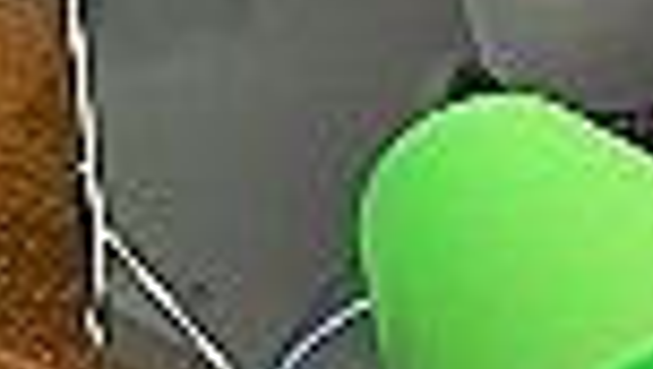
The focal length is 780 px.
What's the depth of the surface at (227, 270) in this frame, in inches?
16.4 in

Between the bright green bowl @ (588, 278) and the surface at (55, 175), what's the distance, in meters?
0.616 m

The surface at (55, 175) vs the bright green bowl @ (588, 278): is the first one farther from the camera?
Yes

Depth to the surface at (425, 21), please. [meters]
0.459 m

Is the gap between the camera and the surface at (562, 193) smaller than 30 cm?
Yes

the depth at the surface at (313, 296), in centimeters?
42.4 cm

